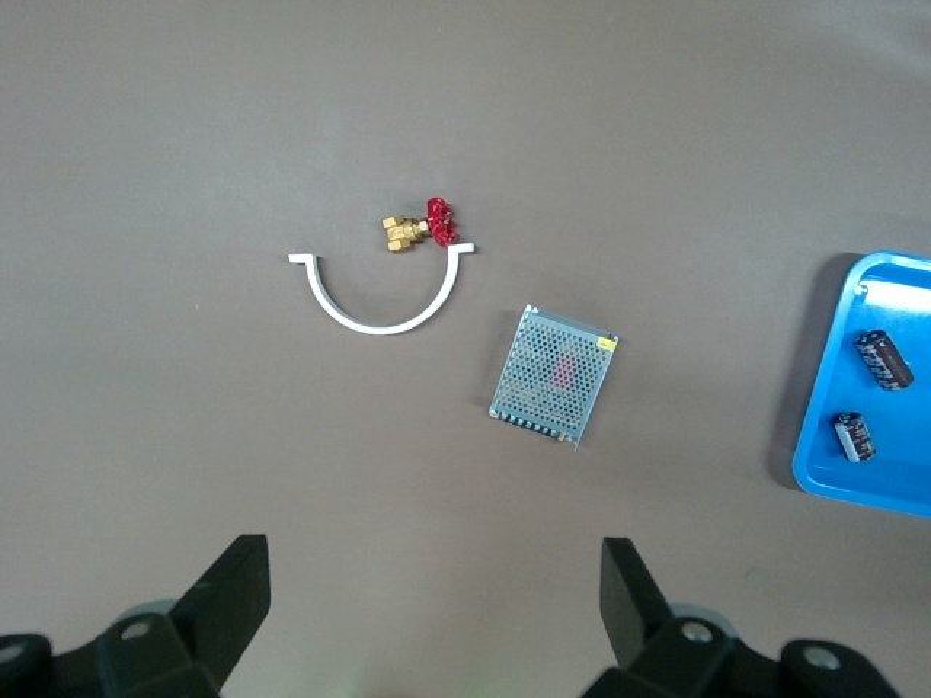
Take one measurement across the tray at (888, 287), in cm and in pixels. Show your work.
Actual span: about 26.1 cm
Edges: (861, 259), (861, 503)
Span in the image = 503 - 259 = 244 px
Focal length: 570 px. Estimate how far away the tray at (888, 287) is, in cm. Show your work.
Depth = focal length * actual span / span in the image = 570 * 26.1 / 244 = 61.0 cm
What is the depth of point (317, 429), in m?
0.651
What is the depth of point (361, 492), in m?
0.659
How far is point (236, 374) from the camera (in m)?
0.647
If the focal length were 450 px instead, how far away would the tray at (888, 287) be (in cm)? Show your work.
Depth = focal length * actual span / span in the image = 450 * 26.1 / 244 = 48.1 cm
